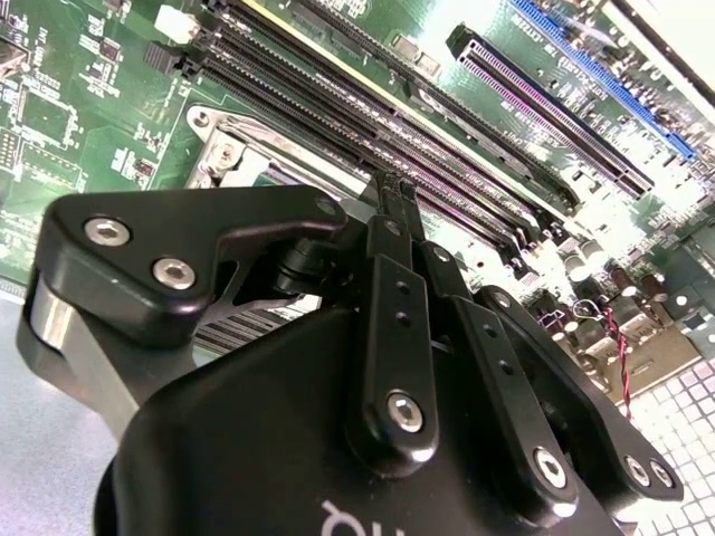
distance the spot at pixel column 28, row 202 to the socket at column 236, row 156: 4 inches
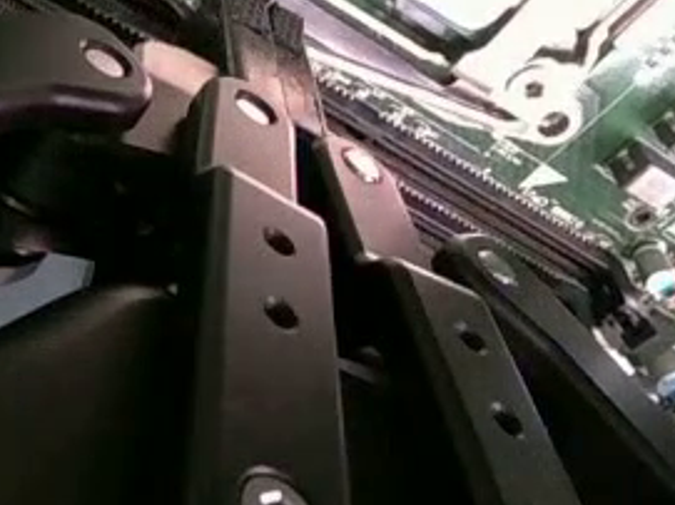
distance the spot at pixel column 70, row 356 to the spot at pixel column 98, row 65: 2 inches
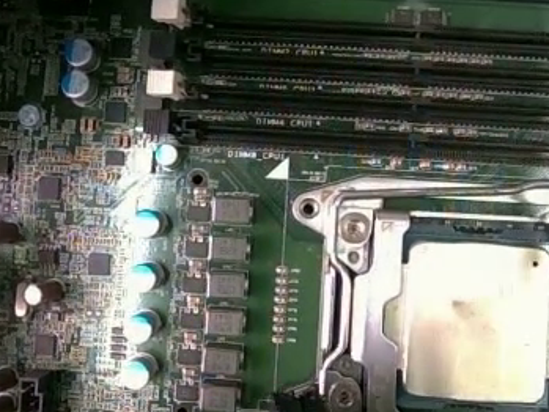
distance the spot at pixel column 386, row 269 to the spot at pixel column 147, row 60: 4 inches
